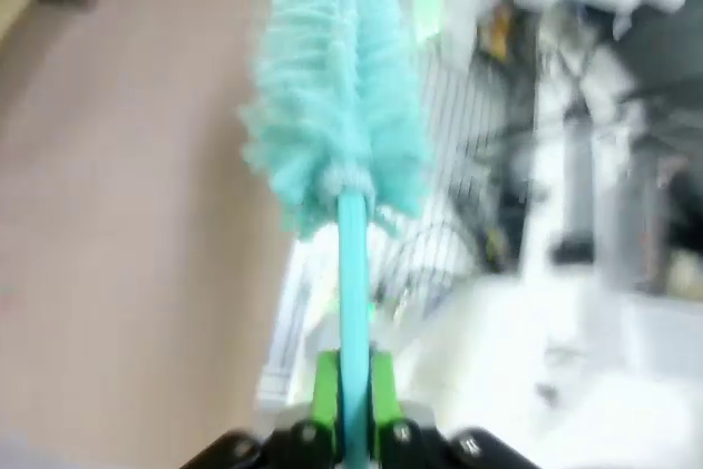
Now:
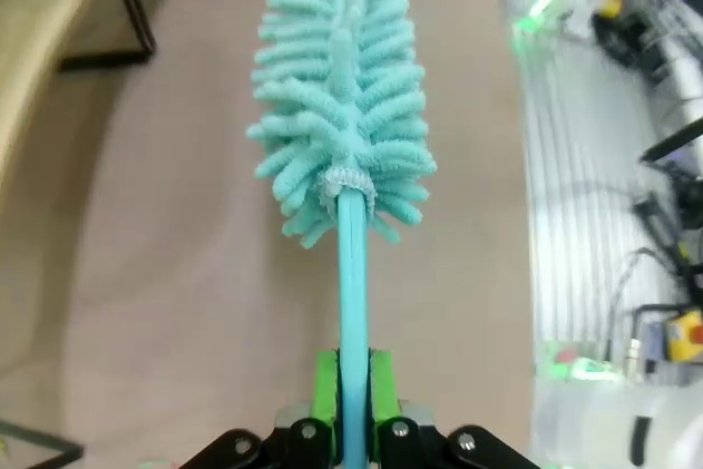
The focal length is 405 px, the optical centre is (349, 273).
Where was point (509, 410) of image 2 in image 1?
[256, 301]
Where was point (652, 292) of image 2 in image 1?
[446, 259]
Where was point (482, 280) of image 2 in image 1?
[254, 198]
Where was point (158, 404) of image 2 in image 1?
[9, 244]
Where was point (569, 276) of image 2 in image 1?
hidden
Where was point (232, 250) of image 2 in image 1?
[80, 142]
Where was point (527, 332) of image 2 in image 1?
[283, 246]
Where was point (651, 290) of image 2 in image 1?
[445, 257]
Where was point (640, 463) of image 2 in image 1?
hidden
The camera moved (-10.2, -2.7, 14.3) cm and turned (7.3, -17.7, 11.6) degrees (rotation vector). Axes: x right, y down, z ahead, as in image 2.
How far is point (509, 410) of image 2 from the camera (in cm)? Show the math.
In image 1: (256, 301)
Lens distortion: too large to triangulate
Estimated depth ≈ 35.6 cm
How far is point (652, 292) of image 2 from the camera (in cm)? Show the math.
In image 1: (446, 259)
Lens distortion: too large to triangulate
Estimated depth ≈ 58.0 cm
